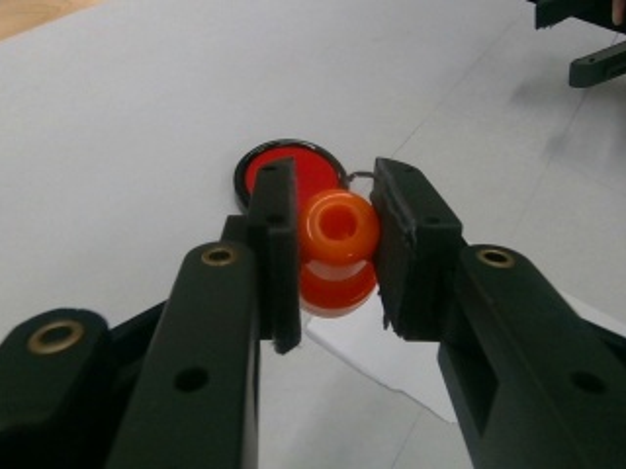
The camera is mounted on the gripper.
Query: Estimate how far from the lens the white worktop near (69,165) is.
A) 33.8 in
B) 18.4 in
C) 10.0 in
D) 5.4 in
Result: C)
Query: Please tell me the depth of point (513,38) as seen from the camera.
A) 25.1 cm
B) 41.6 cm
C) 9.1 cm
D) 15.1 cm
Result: B)
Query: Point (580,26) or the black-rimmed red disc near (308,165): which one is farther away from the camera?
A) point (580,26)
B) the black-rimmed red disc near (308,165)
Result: A)
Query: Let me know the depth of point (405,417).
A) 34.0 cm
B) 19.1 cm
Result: B)
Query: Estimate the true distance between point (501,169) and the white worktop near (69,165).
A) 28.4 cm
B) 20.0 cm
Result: A)
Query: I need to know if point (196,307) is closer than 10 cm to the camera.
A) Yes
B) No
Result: A)
